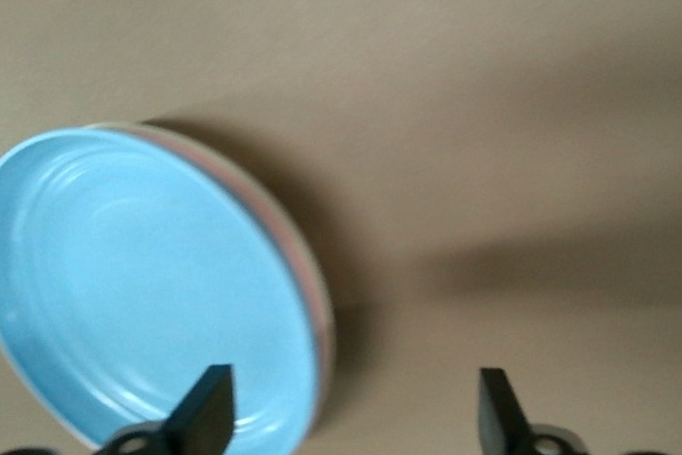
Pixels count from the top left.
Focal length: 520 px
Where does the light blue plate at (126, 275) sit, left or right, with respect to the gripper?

Left.

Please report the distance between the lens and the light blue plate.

Roughly 27.0 centimeters.

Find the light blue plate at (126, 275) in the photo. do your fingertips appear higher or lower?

Lower.

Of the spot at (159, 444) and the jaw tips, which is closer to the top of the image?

The jaw tips.

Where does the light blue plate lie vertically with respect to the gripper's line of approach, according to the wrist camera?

Up 0.8 centimeters.

